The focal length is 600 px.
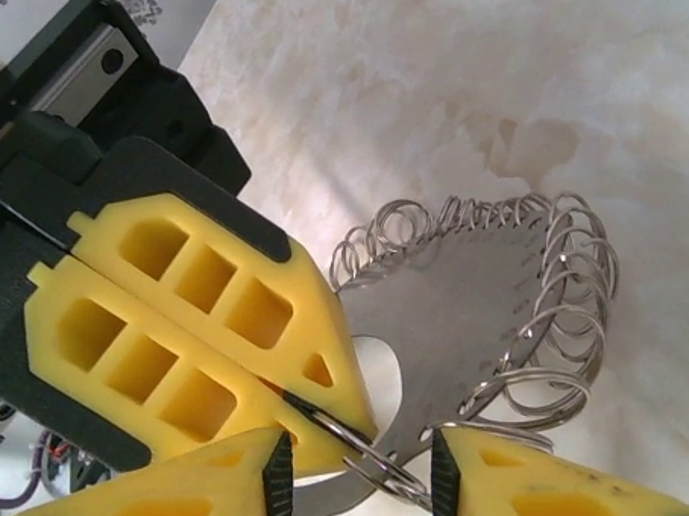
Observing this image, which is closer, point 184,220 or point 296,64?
point 184,220

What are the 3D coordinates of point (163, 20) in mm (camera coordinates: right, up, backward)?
(-202, 265, -657)

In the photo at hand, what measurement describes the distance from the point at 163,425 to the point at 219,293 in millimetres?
26

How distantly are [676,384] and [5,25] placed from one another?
0.688m

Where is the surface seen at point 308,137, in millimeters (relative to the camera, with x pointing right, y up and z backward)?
(-21, 70, -345)

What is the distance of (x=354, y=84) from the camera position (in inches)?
12.75

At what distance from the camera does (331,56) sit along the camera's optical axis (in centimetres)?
35.8

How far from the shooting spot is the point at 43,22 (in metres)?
0.618

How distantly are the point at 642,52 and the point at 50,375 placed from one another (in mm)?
186

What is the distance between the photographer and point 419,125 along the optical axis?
26.4 cm

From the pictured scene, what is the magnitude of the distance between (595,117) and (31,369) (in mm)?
173

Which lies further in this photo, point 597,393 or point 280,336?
point 597,393

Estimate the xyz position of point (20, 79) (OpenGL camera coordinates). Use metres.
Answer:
(-0.068, 0.038, -0.125)

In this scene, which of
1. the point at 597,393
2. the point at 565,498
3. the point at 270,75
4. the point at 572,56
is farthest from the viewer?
the point at 270,75

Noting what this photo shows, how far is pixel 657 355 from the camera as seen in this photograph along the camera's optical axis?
5.92 inches

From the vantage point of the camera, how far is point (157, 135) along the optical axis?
15.0 centimetres

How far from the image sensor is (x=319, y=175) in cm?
32.0

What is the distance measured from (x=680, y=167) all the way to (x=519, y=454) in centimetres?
11.9

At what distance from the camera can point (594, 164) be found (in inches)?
7.27

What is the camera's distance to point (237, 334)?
109 millimetres

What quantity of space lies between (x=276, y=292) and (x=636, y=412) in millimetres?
100

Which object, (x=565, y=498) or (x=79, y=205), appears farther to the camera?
(x=79, y=205)

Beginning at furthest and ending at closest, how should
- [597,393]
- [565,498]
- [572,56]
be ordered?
[572,56] → [597,393] → [565,498]
